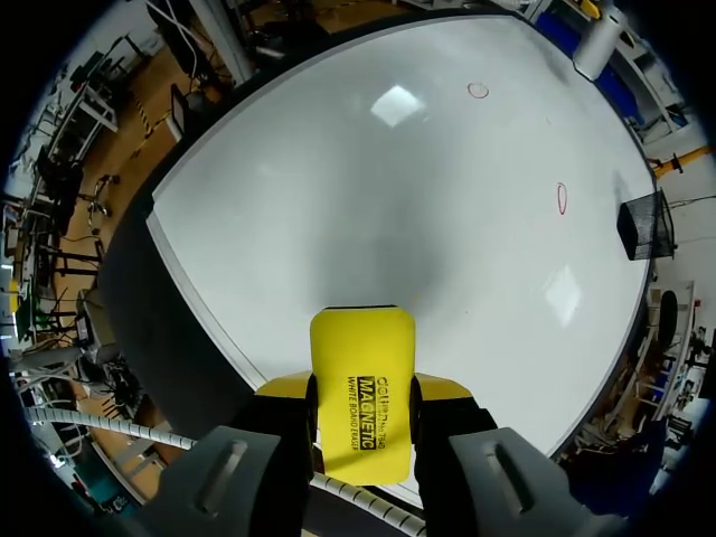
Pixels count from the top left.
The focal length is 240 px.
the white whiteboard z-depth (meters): 0.182
